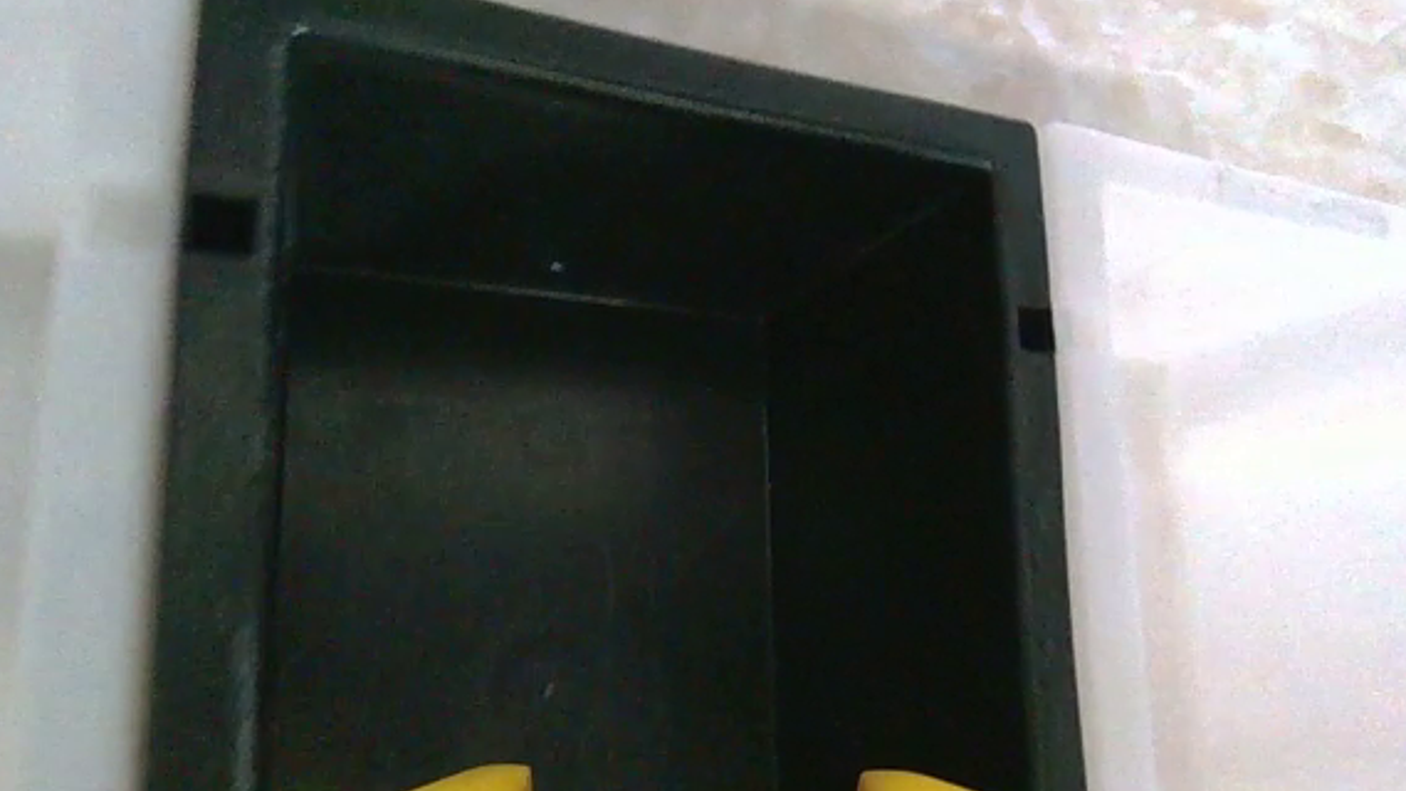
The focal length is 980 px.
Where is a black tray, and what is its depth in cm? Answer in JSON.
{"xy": [616, 423], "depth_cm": 19.9}
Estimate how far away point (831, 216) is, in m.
0.162
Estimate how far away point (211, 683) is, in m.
0.098
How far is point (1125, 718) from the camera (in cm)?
14.1
